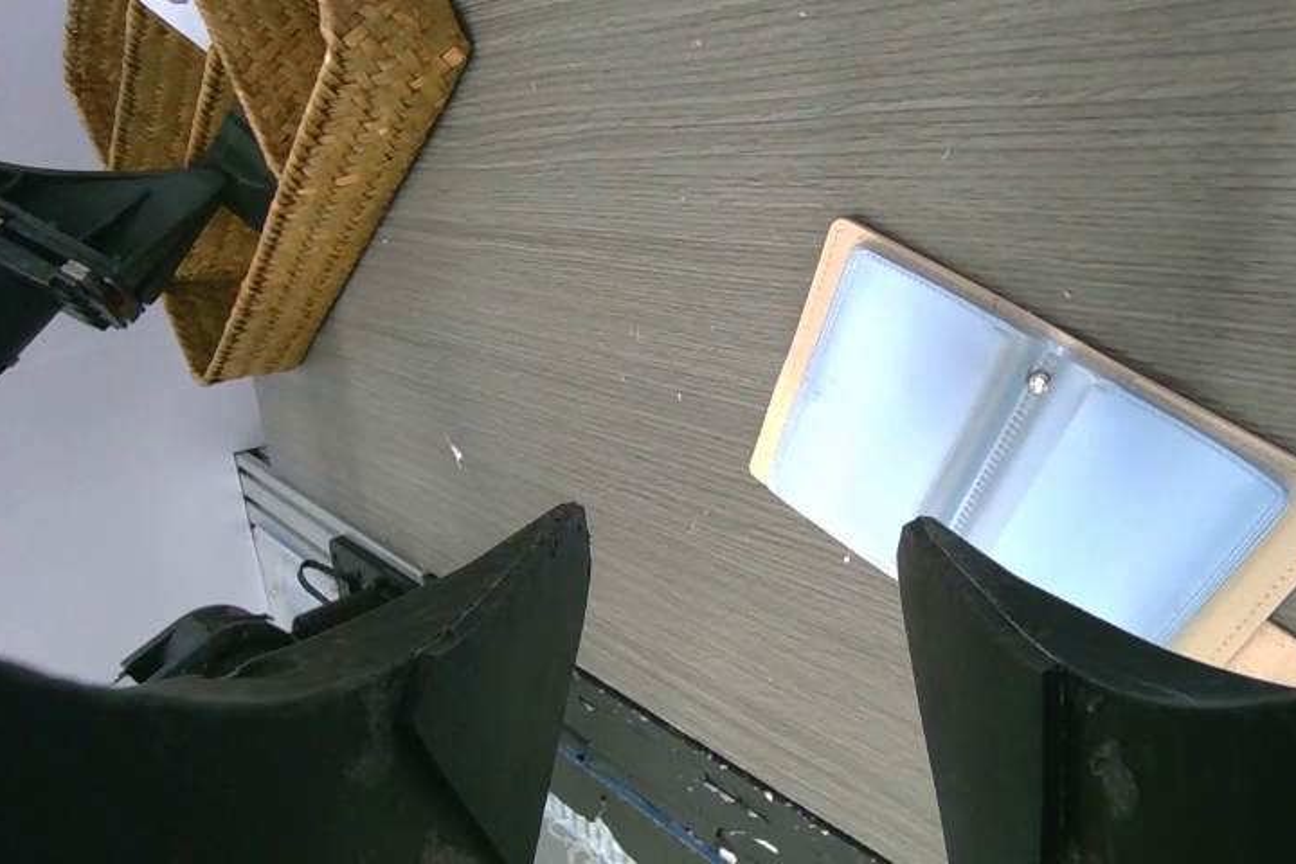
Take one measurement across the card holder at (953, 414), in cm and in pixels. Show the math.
Actual span ≈ 15.8 cm
Edges: (791, 353), (1270, 611)
Span in the image = √((1270 − 791)² + (611 − 353)²) = 544 px
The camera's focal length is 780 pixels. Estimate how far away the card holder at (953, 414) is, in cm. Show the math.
Depth = focal length × actual span / span in the image = 780 × 15.8 / 544 = 22.7 cm
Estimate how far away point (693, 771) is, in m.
0.39
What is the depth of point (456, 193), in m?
0.38
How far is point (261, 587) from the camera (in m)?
0.77
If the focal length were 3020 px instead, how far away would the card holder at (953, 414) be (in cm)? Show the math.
Depth = focal length × actual span / span in the image = 3020 × 15.8 / 544 = 87.7 cm
